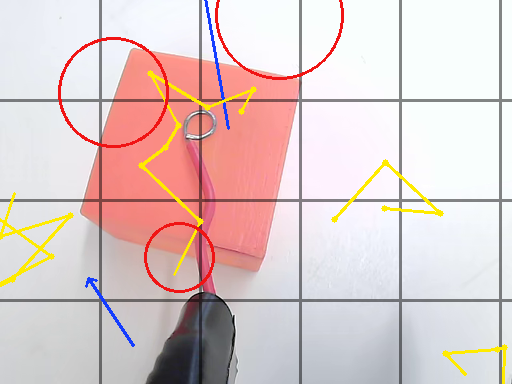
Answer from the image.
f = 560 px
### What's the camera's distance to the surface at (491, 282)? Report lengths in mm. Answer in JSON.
{"answer_mm": 177}

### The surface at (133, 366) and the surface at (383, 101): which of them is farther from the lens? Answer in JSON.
{"answer": "surface at (383, 101)"}

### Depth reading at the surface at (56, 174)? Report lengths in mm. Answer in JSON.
{"answer_mm": 174}

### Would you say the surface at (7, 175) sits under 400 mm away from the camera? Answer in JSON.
{"answer": true}

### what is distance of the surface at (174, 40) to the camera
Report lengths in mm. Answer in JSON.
{"answer_mm": 189}

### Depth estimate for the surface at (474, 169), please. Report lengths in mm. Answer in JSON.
{"answer_mm": 186}

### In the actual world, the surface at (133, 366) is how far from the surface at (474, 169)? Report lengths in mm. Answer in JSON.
{"answer_mm": 135}

